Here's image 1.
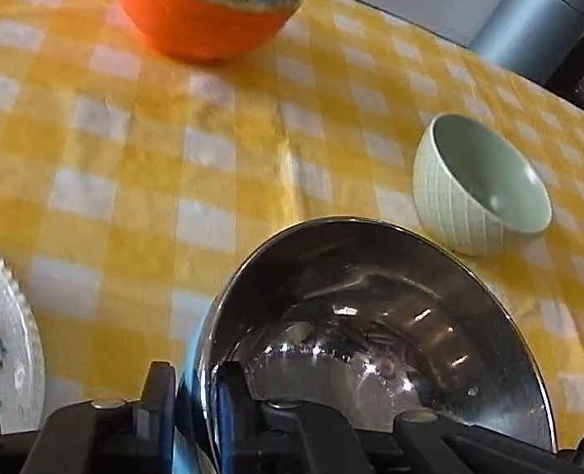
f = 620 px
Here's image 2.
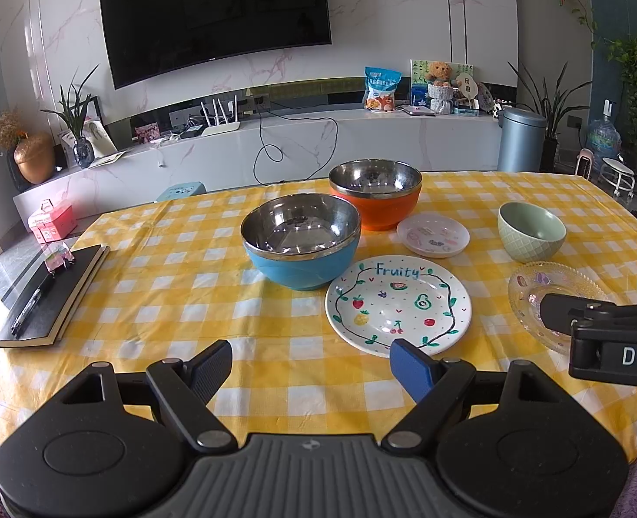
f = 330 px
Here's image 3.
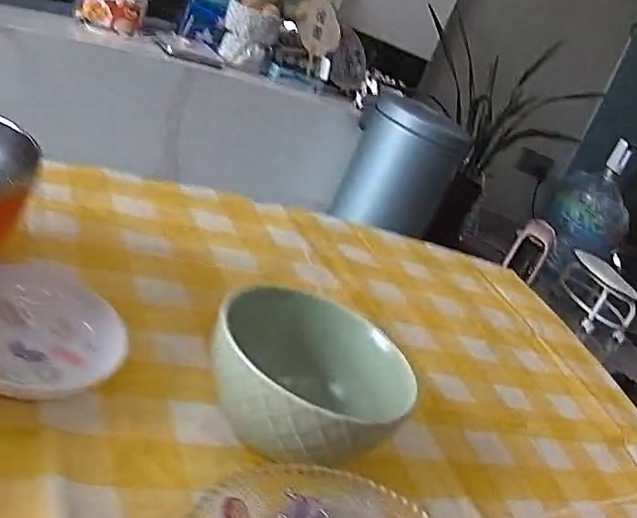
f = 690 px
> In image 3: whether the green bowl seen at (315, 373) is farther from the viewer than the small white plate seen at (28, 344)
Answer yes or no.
Yes
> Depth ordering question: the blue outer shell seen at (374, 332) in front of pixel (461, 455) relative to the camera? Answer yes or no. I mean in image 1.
No
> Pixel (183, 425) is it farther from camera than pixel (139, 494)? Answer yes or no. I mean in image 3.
Yes
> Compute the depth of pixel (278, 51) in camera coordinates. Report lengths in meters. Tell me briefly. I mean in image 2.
About 1.50 m from the camera.
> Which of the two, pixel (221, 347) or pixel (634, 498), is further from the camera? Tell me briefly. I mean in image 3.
I think pixel (634, 498).
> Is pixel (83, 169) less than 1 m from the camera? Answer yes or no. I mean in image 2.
No
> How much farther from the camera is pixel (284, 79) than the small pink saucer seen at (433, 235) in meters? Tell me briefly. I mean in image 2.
About 1.17 m further away.
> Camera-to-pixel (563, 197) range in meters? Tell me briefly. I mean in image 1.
0.54 m, roughly.
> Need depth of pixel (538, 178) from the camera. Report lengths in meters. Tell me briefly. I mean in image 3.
Looks like 2.56 m.
